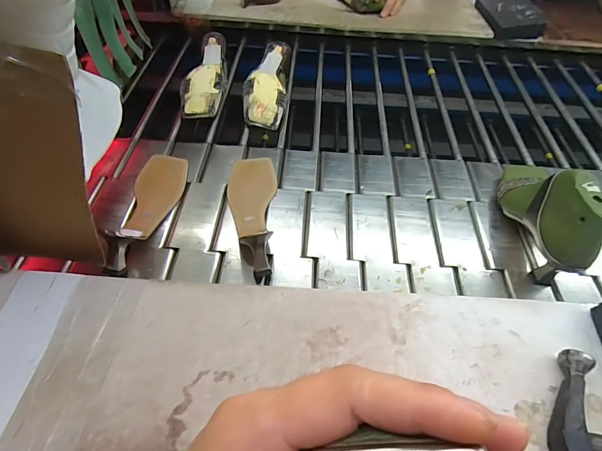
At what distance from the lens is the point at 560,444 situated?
310 millimetres

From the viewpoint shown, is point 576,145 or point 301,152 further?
point 576,145

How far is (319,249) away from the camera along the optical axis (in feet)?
1.665

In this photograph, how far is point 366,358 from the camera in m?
0.363

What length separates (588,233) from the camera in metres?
0.405

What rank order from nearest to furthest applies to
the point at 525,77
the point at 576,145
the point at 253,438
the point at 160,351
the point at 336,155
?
the point at 253,438
the point at 160,351
the point at 336,155
the point at 576,145
the point at 525,77

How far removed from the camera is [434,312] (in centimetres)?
39.5

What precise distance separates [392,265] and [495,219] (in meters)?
0.200

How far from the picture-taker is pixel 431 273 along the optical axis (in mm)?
490

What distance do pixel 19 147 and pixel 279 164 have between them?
0.355 metres

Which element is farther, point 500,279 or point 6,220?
point 500,279

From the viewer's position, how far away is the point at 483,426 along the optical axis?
0.369 feet

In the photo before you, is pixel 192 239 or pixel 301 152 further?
pixel 301 152

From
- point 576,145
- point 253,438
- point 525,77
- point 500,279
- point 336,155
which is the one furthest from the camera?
point 525,77

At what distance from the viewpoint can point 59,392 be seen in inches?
12.96

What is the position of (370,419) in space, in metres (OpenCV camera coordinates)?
(0.023, 0.063, 0.118)

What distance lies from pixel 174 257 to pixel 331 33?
0.708 m

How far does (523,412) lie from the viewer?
0.339m

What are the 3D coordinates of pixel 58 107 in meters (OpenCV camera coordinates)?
(-0.209, -0.101, 0.312)

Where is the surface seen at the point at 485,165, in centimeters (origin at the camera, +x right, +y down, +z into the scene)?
(32.2, -10.4, 63.2)

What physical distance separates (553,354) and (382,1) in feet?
2.727

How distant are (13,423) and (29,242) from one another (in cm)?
17.7

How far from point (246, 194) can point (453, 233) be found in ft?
1.034
